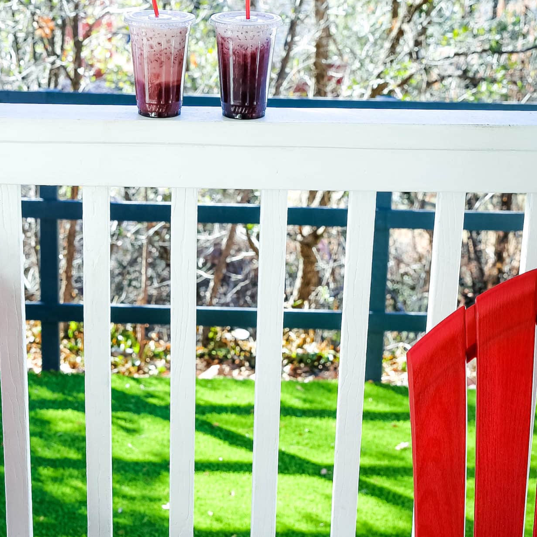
End to end, the plastic cup of purple drink at (159, 59) spans about fifteen centimetres.
The estimated length of the clear plastic lid at (243, 20) is nine centimetres.
